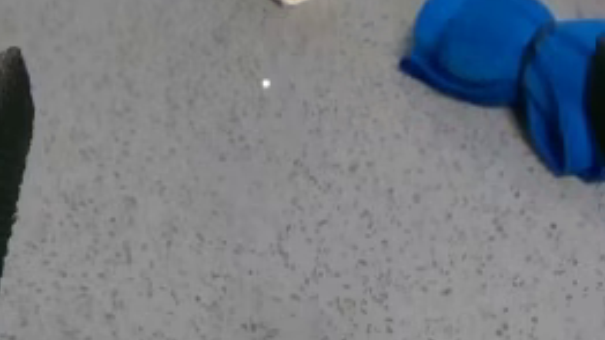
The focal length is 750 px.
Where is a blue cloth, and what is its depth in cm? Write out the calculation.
Pixel: (497, 54)
Opposite edges: (540, 156), (581, 21)
Apparent size = sqrt((581 - 540)^2 + (156 - 21)^2) = 141 px
Actual size: about 7.5 cm
Depth = focal length * actual size / apparent size = 750 * 7.5 / 141 = 39.9 cm
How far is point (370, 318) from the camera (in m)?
0.33
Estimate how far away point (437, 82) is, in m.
0.43
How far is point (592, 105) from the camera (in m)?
0.12
